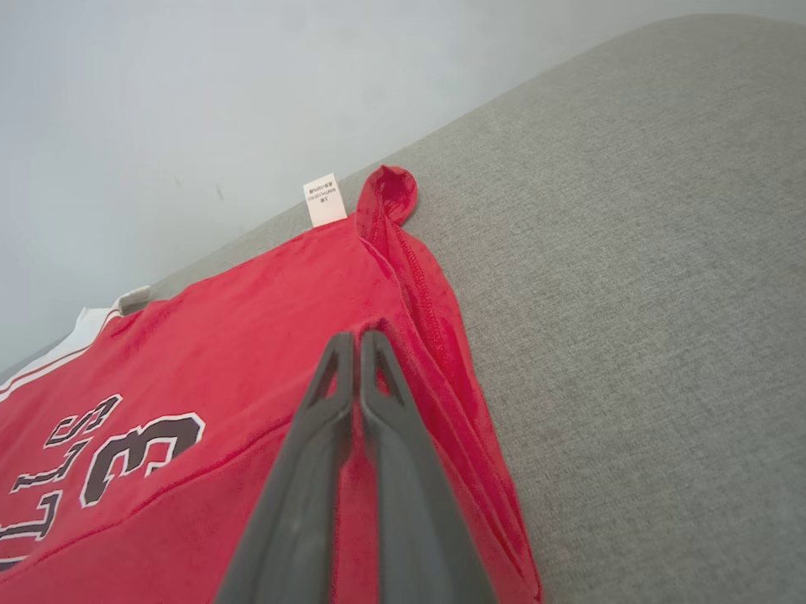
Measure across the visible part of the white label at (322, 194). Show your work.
Actual size ~ 3.3 cm
Endpoints: (318, 179), (330, 223)
Apparent size = sqrt((330 - 318)**2 + (223 - 179)**2) = 46 px
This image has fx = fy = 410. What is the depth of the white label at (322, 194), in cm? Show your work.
Distance from the camera = focal length * actual size / apparent size = 410 * 3.3 / 46 = 29.4 cm
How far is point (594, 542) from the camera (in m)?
0.123
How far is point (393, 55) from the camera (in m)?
0.437
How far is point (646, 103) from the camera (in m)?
0.240
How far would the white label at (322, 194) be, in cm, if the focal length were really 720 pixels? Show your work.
Distance from the camera = focal length * actual size / apparent size = 720 * 3.3 / 46 = 51.7 cm
